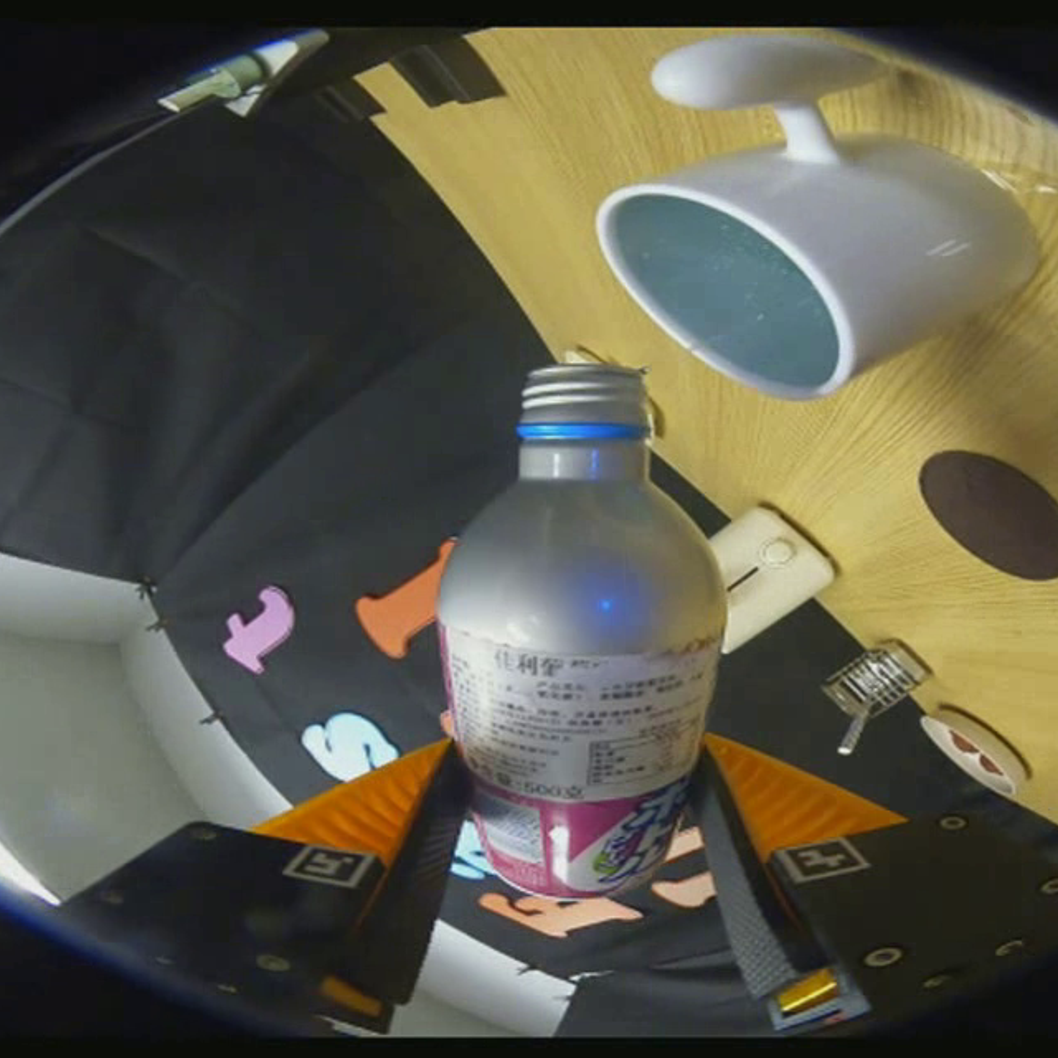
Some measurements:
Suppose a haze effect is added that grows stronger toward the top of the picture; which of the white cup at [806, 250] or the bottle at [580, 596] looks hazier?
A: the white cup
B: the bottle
A

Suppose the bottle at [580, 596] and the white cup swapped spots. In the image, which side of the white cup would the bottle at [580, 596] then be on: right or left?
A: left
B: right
B

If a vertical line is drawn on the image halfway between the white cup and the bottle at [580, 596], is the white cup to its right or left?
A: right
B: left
A

